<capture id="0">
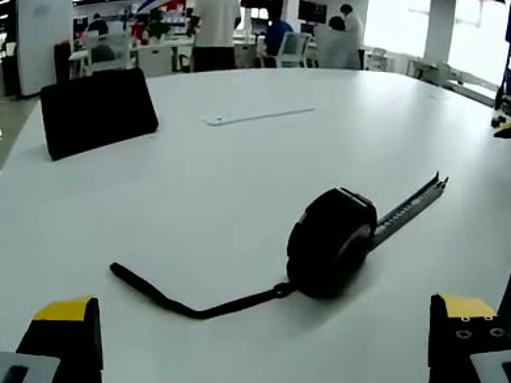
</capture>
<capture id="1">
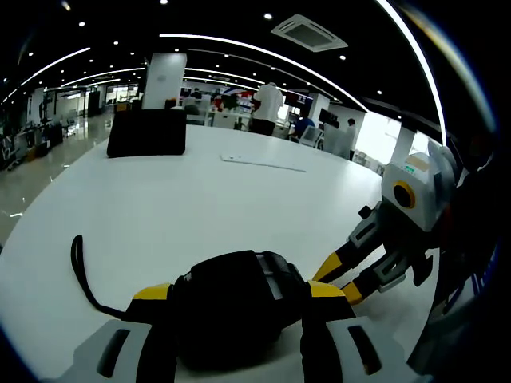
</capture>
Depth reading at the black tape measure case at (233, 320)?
6.7 centimeters
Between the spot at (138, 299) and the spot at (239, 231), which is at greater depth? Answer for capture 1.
the spot at (239, 231)
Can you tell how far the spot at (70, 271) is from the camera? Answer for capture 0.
23.3 centimeters
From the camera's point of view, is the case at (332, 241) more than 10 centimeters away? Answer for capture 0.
yes
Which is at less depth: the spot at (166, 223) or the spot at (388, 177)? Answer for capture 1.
the spot at (388, 177)
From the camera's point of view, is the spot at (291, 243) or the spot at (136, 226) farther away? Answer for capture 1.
the spot at (291, 243)
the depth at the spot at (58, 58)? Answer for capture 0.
380.1 centimeters
